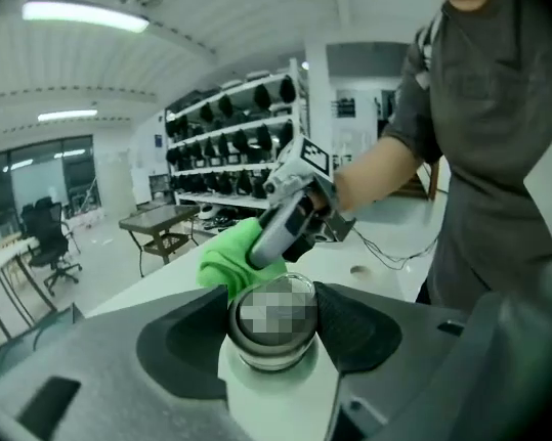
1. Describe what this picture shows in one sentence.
A wrist camera view of gripper jaws around a round, partly pixelated object, while a person holds a handheld device against a bunched green cloth on a white table in a workshop-like room.
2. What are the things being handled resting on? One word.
table
3. Which is farther away in this picture, the cloth seen at [236, 262] or the point seen at [274, 341]? Return JSON.
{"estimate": "cloth"}
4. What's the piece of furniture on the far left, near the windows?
a black office chair
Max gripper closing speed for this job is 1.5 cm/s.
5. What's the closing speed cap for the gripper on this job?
1.5 cm/s
